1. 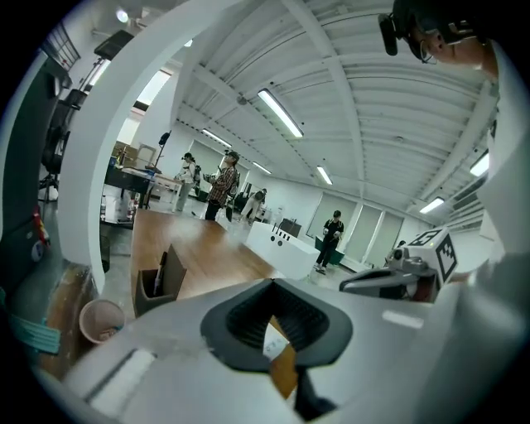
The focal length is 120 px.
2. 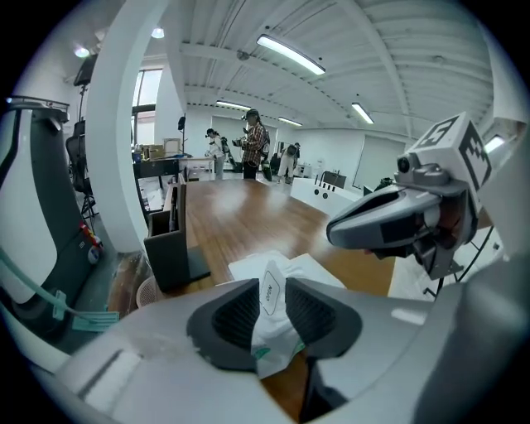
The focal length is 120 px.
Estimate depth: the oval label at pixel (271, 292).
Depth: 0.13 m.
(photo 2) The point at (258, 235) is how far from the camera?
Maybe 0.32 m.
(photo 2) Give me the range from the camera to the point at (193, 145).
4.39 m or so.
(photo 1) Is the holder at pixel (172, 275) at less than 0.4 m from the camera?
yes
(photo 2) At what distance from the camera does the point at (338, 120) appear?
The depth is 3.51 m.
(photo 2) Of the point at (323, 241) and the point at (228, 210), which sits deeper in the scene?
The point at (228, 210) is the more distant one.
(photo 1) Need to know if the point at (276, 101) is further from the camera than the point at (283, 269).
no
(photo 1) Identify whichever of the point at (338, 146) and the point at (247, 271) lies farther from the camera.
The point at (338, 146), by depth.
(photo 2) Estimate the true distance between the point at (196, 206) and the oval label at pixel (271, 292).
roughly 0.41 m
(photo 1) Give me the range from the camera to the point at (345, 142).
The camera is 2.18 m from the point at (345, 142).
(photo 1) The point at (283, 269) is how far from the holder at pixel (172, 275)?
Roughly 2.22 m in a straight line.
